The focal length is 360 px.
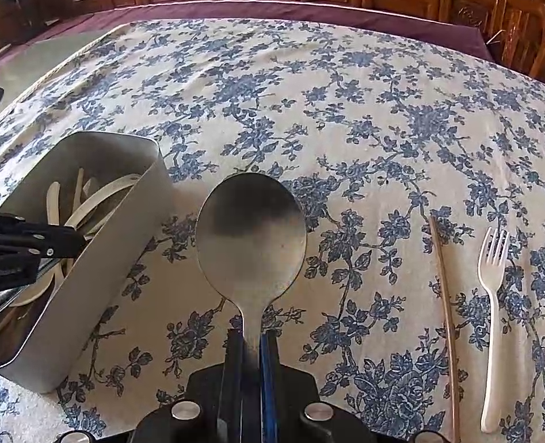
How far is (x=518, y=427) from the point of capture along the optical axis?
159 millimetres

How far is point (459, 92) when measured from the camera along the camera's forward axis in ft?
1.364

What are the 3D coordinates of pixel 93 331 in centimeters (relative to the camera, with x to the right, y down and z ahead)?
(-12.6, 7.5, 21.8)

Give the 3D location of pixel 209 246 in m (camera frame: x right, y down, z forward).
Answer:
(-0.025, 0.010, 0.140)

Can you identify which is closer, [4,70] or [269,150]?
[269,150]

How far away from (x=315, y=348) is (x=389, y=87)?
34.9 cm

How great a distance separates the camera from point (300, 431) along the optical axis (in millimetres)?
72

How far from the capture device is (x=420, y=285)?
9.21 inches

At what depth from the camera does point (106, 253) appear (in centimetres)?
21.6

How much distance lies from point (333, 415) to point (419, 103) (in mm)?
405

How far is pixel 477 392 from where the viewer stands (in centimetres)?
18.0

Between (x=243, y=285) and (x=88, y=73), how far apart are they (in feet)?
1.855

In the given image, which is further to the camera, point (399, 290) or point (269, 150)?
point (269, 150)

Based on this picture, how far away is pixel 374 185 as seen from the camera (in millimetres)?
299

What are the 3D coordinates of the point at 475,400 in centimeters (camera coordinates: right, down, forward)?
(13.1, 10.9, 17.7)

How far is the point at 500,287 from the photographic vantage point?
229 millimetres

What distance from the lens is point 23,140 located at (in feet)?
1.286

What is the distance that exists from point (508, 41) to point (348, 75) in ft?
2.272

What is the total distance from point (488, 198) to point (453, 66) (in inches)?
12.03

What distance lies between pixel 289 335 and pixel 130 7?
1565 mm

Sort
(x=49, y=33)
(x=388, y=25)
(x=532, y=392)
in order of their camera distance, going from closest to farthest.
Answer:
(x=532, y=392) < (x=388, y=25) < (x=49, y=33)

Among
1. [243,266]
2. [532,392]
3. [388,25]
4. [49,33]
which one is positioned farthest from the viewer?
[49,33]

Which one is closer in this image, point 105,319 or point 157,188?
point 105,319
